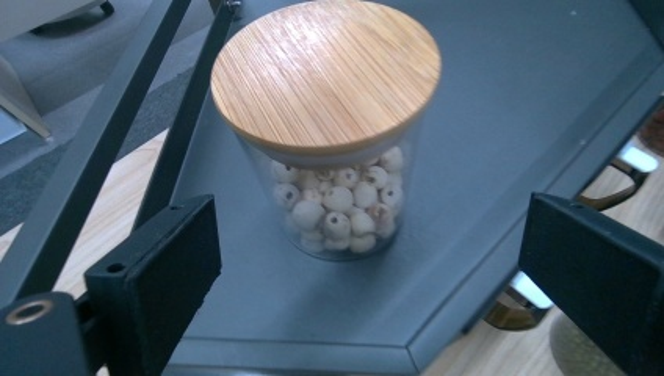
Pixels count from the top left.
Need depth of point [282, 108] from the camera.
10.7 centimeters.
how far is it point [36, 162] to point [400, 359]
138.1 centimeters.
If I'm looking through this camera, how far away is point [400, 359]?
12.5 centimeters.
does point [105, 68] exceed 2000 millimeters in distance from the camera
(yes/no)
No.
